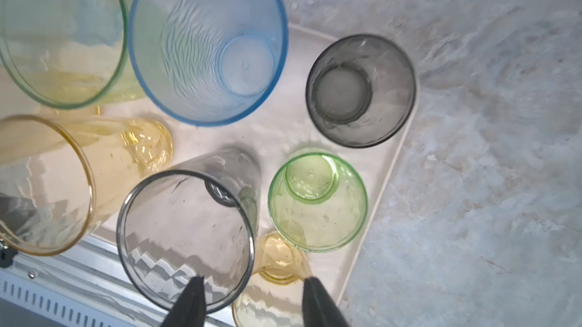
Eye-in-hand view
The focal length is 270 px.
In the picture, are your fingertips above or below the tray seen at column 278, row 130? Below.
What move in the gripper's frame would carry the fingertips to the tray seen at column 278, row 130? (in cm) Right by 1.9 cm, down by 2.8 cm and forward by 18.9 cm.
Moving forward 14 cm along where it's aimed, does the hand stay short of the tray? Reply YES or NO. YES.
